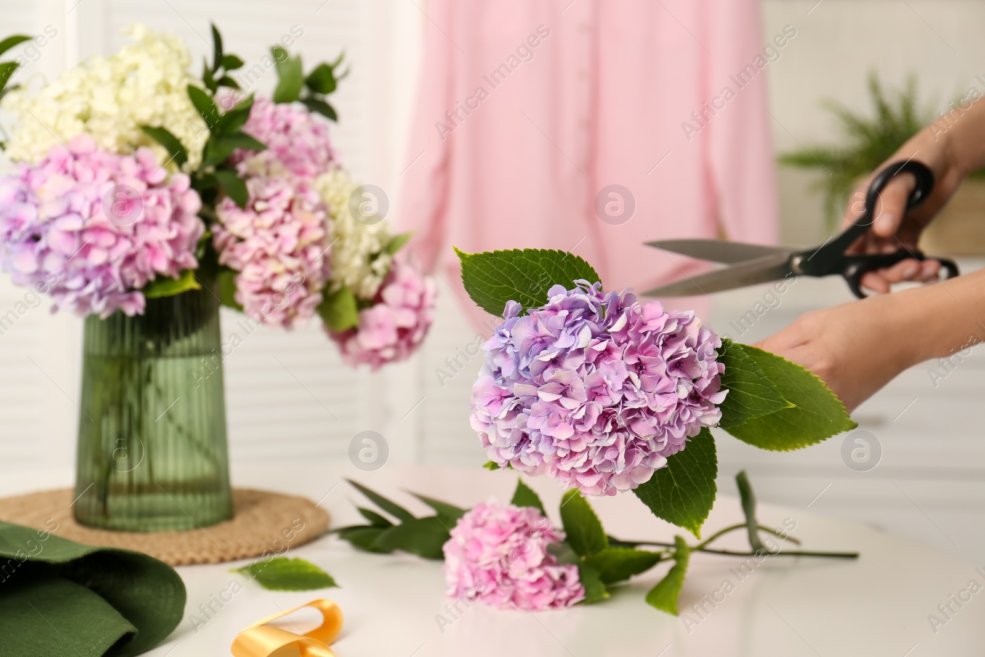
<question>Checking: how far is the pink hydrangea flower @ (595,389) from my camera right now?</question>
<answer>28.8 in.</answer>
<question>Give the depth of the green glass vase relative to the camera.</question>
<answer>42.6 in.</answer>
<question>Given 40 in, is the spot at pixel (670,479) nearer the camera than that?</question>
<answer>Yes.</answer>
<question>Tell me the distance between the spot at pixel (630,367) and the green glass vase @ (154,420).</question>
<answer>19.1 in.</answer>
<question>Next, the distance between the pink hydrangea flower @ (595,389) and the spot at pixel (938,313).</question>
<answer>11.8 in.</answer>
<question>So how far is the spot at pixel (670,479) from the spot at pixel (277,304)?</question>
<answer>15.7 in.</answer>
<question>Work out how far the spot at pixel (938,313) is from the camera's viewpoint.</question>
<answer>35.9 in.</answer>
<question>please estimate depth for the spot at pixel (630,367)</question>
<answer>28.9 in.</answer>
